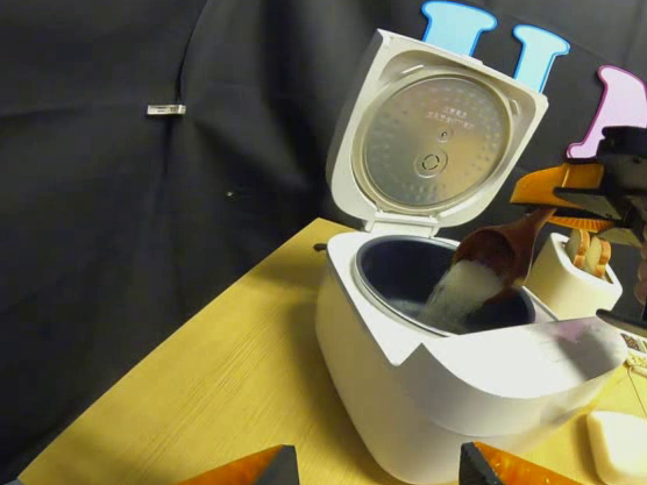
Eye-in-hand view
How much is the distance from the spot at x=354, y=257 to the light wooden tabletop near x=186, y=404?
~241 mm.
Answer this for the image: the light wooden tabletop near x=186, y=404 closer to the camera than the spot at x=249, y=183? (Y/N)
Y.
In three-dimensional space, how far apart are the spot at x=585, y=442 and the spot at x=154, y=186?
~996 mm.
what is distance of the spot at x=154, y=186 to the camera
~817 mm.
